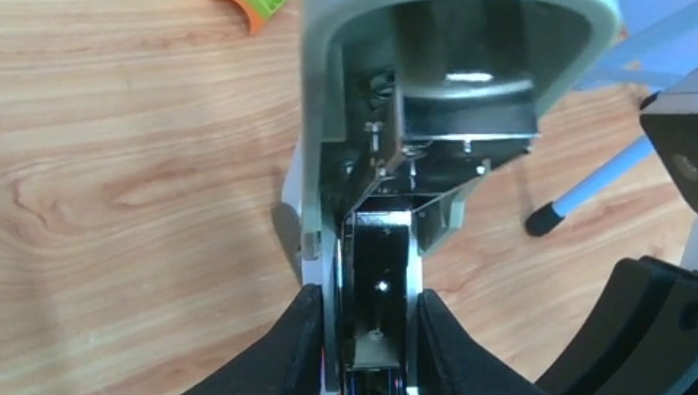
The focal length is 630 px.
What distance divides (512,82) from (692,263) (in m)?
0.14

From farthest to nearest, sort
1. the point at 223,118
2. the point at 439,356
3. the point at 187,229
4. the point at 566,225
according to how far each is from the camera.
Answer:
the point at 566,225, the point at 223,118, the point at 187,229, the point at 439,356

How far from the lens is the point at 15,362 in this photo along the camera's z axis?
278 mm

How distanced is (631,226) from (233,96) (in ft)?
1.26

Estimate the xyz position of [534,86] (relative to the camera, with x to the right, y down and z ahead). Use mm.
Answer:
(24, -14, 81)

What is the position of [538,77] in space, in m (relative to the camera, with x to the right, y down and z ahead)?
(0.024, -0.015, 0.080)

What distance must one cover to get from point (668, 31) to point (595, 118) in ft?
0.42

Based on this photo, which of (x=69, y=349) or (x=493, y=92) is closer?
(x=493, y=92)

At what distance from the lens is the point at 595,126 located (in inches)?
22.56

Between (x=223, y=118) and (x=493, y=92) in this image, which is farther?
(x=223, y=118)

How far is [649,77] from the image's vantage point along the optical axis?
0.46 m

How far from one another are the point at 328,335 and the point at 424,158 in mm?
53

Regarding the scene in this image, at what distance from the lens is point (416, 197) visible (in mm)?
115

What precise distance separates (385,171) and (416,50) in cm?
2.2

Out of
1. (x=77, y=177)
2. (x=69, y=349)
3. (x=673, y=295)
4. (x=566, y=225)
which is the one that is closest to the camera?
(x=673, y=295)

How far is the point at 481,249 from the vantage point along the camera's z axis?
1.479 ft

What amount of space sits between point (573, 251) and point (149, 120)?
1.126ft

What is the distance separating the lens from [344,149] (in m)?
0.10

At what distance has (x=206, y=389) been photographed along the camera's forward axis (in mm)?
87

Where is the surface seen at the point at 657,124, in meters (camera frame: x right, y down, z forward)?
(0.093, -0.022, 0.185)

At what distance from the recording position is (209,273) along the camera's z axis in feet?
1.11

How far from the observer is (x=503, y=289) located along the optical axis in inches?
17.75

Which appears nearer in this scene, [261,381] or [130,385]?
[261,381]
